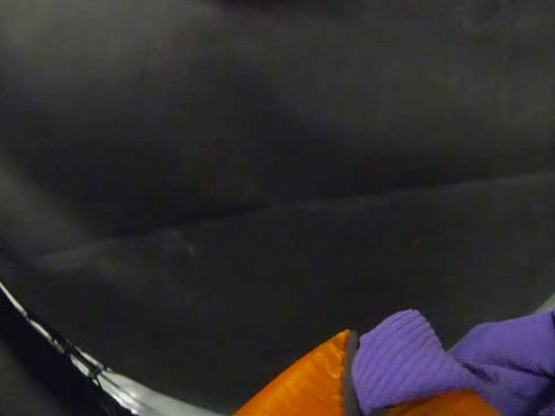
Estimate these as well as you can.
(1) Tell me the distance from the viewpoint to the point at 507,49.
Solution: It's about 0.350m away.
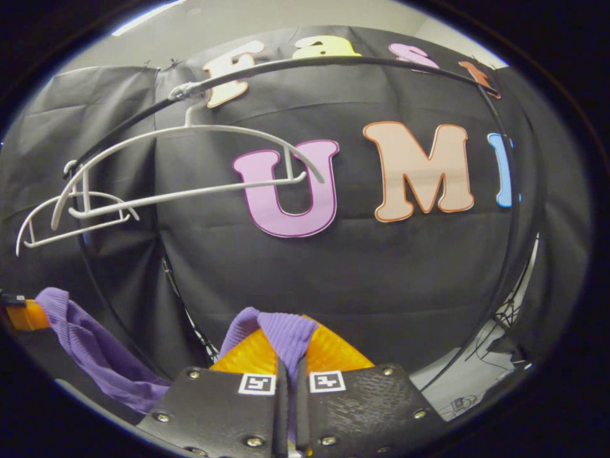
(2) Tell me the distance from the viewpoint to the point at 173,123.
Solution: It's about 0.504m away.
